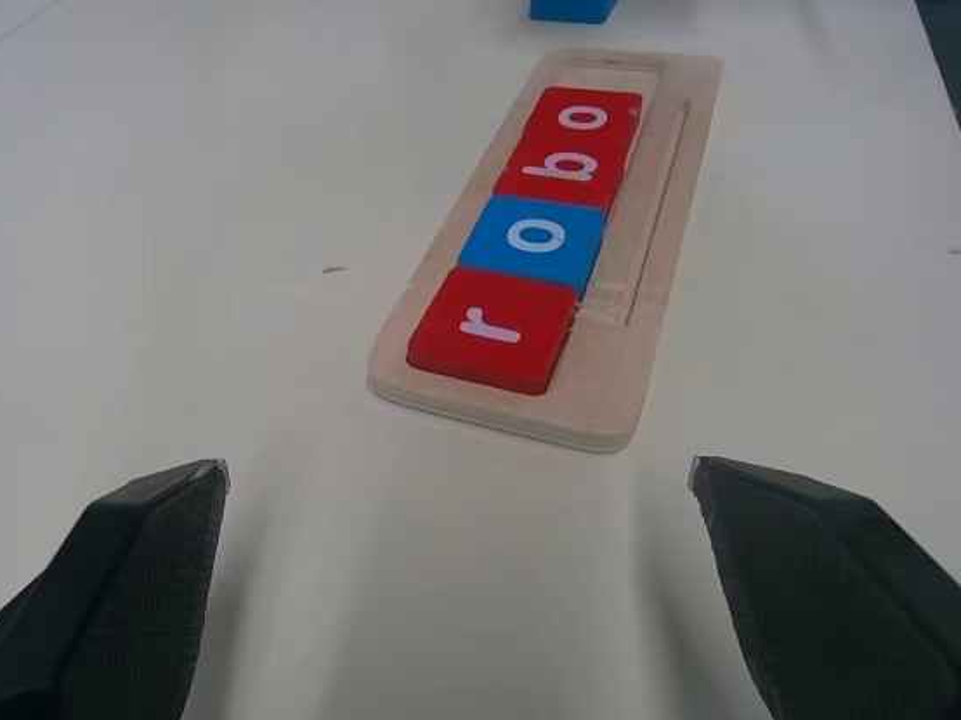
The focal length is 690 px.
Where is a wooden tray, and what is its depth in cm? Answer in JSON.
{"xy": [588, 412], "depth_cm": 14.3}
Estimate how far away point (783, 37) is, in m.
0.261
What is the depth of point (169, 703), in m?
0.079
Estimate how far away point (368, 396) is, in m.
0.158
